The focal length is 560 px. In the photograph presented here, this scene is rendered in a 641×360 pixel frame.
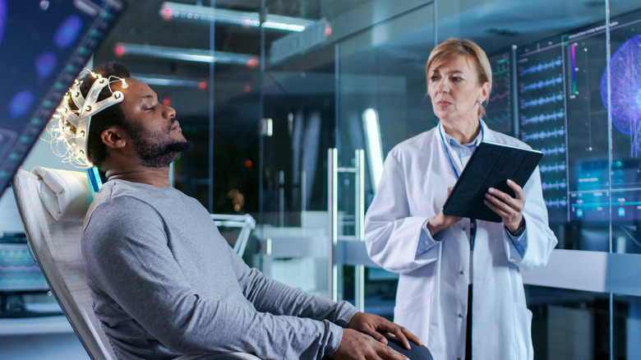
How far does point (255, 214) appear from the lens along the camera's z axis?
178 inches

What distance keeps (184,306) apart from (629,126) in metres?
1.62

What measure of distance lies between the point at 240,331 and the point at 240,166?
3.60 meters

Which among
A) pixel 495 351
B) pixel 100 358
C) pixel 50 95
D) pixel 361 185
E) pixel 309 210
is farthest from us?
pixel 309 210

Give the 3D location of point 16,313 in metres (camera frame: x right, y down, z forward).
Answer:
(-1.17, 0.52, 2.18)

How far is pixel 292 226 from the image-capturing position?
4039 millimetres

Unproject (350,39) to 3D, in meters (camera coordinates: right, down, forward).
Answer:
(0.19, -0.87, 3.51)

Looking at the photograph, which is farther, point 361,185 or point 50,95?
point 361,185

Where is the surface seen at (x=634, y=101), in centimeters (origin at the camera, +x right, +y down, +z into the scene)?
(107, -27, 192)

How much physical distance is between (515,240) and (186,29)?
365 centimetres

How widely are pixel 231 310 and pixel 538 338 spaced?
1620mm

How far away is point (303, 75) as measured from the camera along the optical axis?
3961 mm

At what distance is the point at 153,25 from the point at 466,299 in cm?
381

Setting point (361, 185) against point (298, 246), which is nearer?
point (361, 185)

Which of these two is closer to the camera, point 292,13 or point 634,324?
point 634,324

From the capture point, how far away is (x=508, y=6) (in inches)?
93.3

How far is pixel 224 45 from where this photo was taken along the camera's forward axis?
4.64 metres

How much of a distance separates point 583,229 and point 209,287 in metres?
1.45

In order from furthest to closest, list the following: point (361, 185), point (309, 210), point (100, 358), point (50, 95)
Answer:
point (309, 210) → point (361, 185) → point (100, 358) → point (50, 95)

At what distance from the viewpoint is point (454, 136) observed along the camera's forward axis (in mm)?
1993

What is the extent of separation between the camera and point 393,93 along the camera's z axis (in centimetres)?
305

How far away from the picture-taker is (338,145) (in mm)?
3531

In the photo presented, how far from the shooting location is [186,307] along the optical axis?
1138 millimetres
